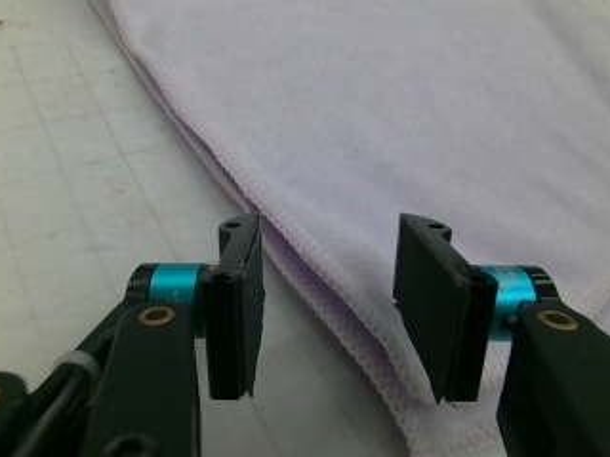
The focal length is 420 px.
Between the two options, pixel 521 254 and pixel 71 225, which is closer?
pixel 71 225

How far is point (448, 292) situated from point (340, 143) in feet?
0.351

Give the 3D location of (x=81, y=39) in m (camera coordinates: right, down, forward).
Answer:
(-0.097, -0.082, 0.174)

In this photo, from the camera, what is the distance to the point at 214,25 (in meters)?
0.201

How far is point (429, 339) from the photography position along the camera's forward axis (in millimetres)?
84

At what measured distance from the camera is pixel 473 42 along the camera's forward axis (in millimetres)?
260

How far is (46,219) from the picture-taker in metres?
0.121

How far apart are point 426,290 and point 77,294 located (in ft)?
0.298

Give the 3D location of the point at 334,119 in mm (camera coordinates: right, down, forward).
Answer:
(13, -48, 181)

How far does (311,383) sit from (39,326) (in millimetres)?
73

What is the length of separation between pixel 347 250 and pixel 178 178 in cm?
6.5

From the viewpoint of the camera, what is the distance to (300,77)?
193mm

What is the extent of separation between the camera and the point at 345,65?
207 mm

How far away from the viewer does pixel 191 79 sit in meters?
0.175

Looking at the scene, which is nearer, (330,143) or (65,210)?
(65,210)

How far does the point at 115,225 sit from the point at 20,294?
32 mm

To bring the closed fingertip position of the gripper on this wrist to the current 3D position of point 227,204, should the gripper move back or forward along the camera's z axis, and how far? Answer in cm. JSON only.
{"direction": "forward", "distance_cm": 2.5}

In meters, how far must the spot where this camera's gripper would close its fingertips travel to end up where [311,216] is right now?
0.024

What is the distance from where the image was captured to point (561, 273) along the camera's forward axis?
0.163 meters

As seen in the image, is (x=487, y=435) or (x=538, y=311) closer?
(x=538, y=311)

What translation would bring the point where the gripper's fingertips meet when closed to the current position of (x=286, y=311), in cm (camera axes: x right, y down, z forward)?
(-1.1, 1.7, 1.0)

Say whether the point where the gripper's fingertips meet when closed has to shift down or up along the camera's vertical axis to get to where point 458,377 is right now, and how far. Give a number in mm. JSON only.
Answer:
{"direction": "down", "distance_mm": 20}

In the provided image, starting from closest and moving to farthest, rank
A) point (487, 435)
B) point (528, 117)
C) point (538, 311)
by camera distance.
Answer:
point (538, 311), point (487, 435), point (528, 117)

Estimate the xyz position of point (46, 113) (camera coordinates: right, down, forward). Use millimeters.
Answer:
(-94, -42, 146)

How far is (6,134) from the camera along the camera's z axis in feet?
0.445

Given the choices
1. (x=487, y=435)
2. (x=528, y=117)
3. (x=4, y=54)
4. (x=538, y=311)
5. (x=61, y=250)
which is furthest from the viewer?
(x=528, y=117)

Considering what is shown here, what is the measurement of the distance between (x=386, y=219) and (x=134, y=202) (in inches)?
3.40
